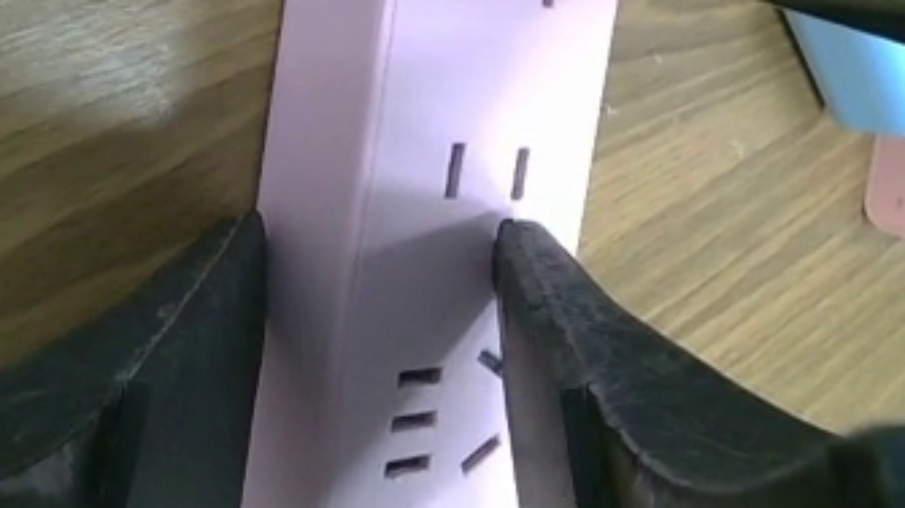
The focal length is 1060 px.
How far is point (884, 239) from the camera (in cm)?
28.6
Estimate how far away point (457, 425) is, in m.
0.150
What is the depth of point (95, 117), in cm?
13.7
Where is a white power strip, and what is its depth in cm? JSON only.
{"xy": [449, 25], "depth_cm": 13.8}
